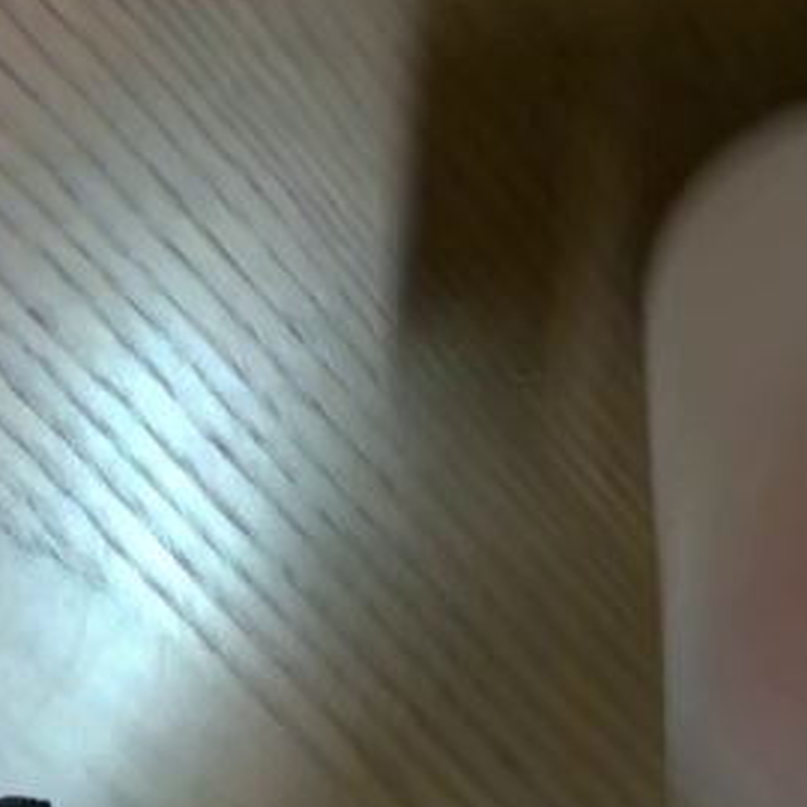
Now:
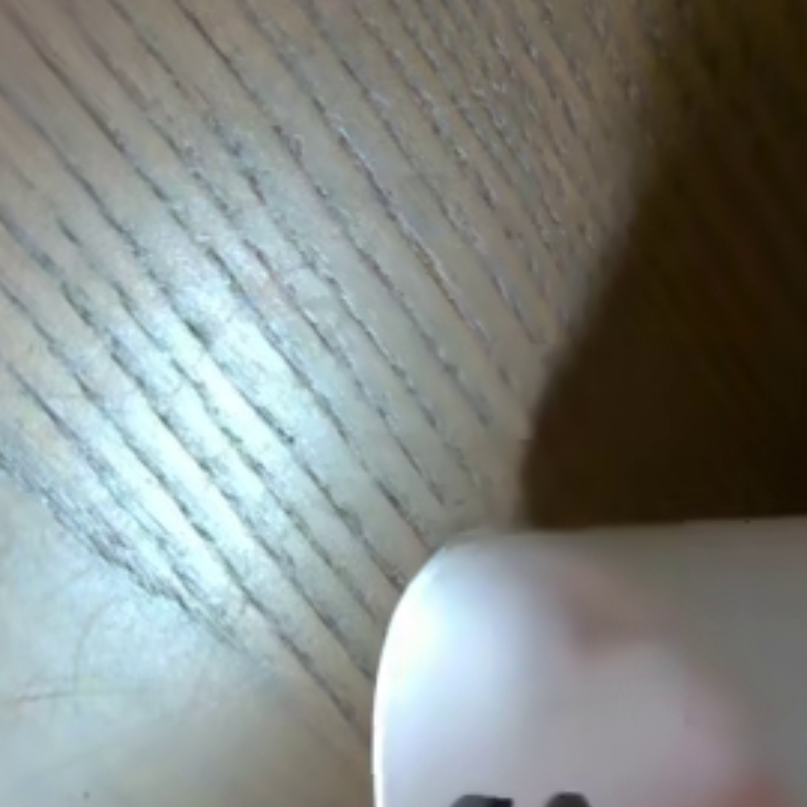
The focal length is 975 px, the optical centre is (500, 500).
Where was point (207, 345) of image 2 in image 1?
[49, 330]
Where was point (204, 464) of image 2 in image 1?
[60, 434]
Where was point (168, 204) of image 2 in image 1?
[2, 215]
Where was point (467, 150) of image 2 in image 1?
[235, 149]
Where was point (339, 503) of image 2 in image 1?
[177, 456]
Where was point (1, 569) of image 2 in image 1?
out of view
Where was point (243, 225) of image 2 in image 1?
[65, 227]
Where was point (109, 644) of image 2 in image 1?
out of view
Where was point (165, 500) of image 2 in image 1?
[31, 469]
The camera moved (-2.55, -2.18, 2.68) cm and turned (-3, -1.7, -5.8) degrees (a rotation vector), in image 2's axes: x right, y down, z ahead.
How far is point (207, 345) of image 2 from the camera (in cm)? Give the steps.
Match in image 1: (49, 330)
Lens distortion: small
Corrected for the turn = (49, 330) rotated by (3, 1.7, 5.8) degrees = (101, 236)
Parallax in y = 236 - 345 = -109 px
Pixels from centre = 236 - 500 = -264 px
Depth = (focal length * move down - pixels from centre * move ahead) / parallax = (975 * (-2.18) - (-264) * 2.68) / (-109) = (-2125.5 - (-707.52)) / (-109) = -1417.98 / (-109) = 13.0 cm
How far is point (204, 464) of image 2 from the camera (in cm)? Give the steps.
Match in image 1: (60, 434)
Lens distortion: small
Corrected for the turn = (60, 434) rotated by (3, 1.7, 5.8) degrees = (103, 341)
Parallax in y = 341 - 464 = -123 px
Pixels from centre = 341 - 500 = -159 px
Depth = (focal length * move down - pixels from centre * move ahead) / parallax = (975 * (-2.18) - (-159) * 2.68) / (-123) = (-2125.5 - (-426.12)) / (-123) = -1699.38 / (-123) = 13.8 cm
